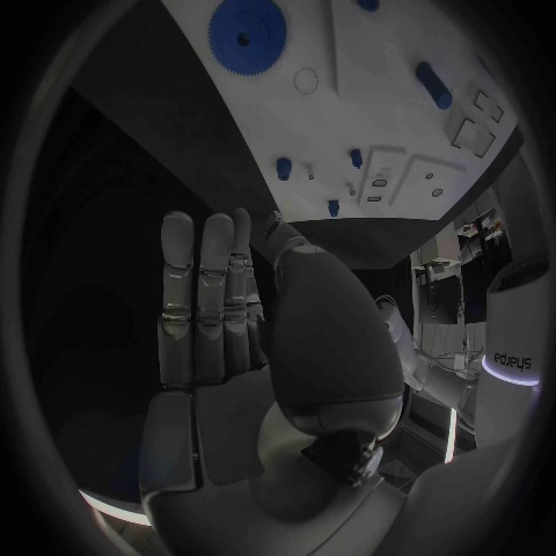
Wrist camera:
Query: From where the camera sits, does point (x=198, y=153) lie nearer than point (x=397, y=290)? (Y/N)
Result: Y.
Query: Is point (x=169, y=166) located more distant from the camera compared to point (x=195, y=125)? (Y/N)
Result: Y.
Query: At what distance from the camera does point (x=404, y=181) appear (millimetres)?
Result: Maybe 173 millimeters.
